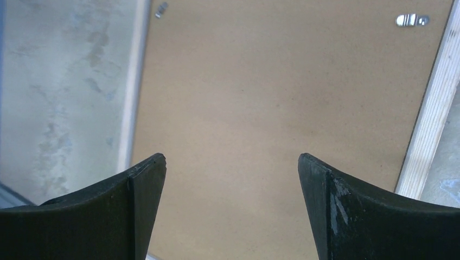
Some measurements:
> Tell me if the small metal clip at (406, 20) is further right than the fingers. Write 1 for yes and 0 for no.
1
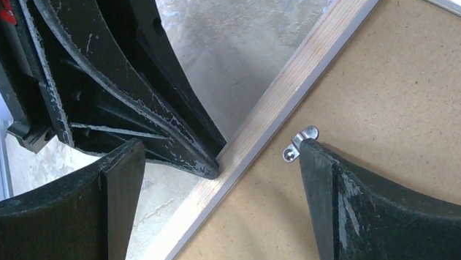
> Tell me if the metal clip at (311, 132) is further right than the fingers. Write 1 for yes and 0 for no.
1
